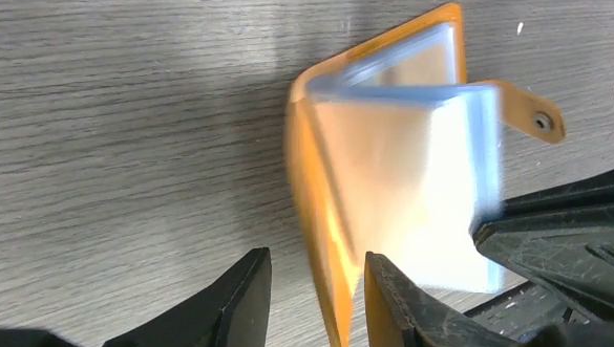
Q: From the camera's point of view, is point column 142, row 47 or point column 311, row 175 farther away?
A) point column 311, row 175
B) point column 142, row 47
A: A
Q: With point column 145, row 155 as zero, what's the depth of point column 586, row 21?
A) 7 inches
B) 4 inches
C) 14 inches
A: B
Q: Say the depth of point column 234, row 101.
A) 6 inches
B) 3 inches
C) 2 inches
D) 4 inches
A: A
